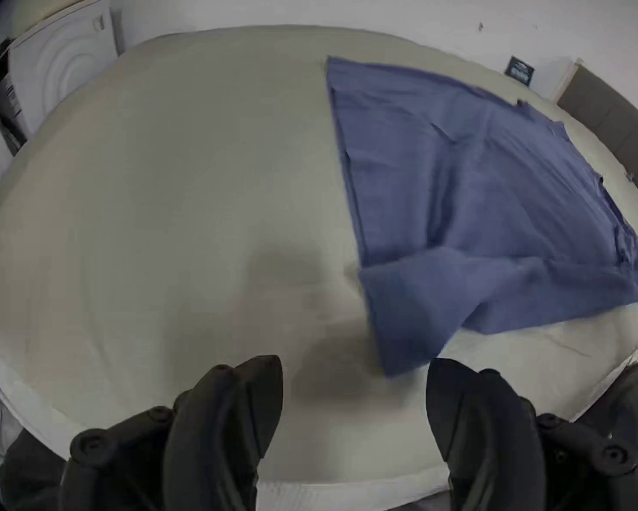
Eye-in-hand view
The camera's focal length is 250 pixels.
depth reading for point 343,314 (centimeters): 15
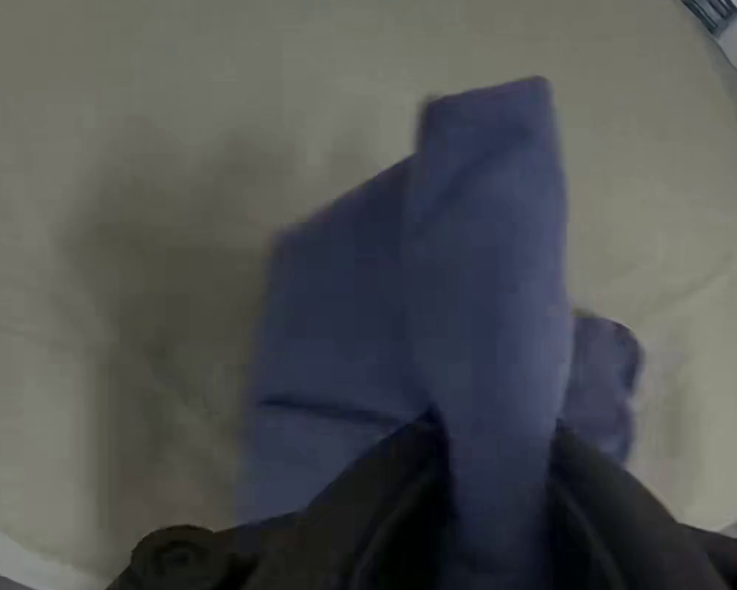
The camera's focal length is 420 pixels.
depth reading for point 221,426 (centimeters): 18
